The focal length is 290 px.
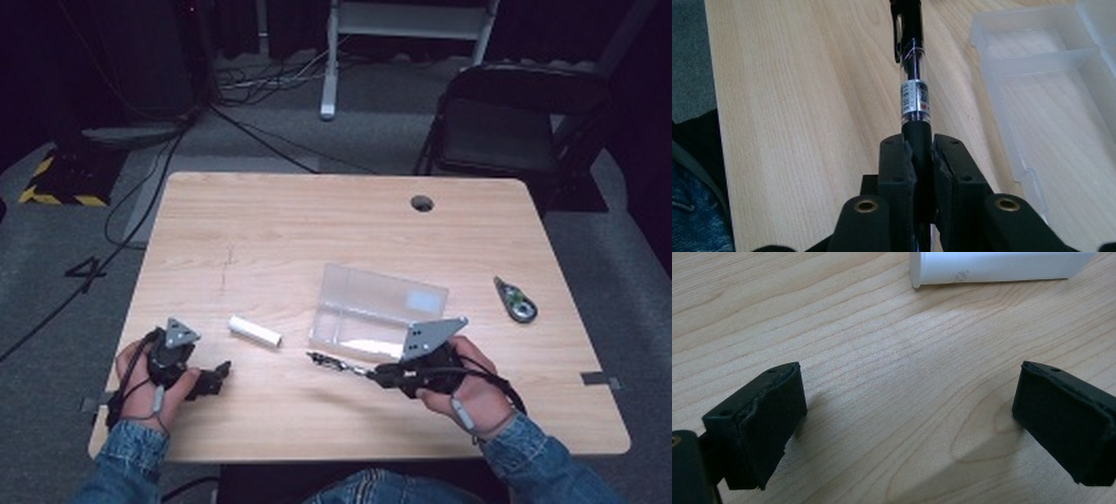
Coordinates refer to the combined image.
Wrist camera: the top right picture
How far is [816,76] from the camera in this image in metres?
0.205

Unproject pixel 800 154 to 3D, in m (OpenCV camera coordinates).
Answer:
(-0.057, 0.017, 0.177)

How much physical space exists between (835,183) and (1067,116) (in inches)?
5.92

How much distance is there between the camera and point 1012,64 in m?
0.192

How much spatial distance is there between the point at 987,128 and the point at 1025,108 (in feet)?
0.100

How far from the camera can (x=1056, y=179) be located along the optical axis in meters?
0.164

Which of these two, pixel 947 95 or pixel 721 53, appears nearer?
pixel 947 95

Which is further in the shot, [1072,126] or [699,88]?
[699,88]

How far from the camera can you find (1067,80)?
0.645 feet

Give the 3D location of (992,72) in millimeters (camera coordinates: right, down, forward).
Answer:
(66, -36, 195)

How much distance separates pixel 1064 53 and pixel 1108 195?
0.091 metres

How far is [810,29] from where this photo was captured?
227 mm

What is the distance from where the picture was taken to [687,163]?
0.221 meters

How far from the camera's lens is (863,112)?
19.0 centimetres

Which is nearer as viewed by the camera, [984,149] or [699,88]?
[984,149]

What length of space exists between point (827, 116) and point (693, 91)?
3.434ft

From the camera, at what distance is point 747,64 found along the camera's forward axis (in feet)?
0.695
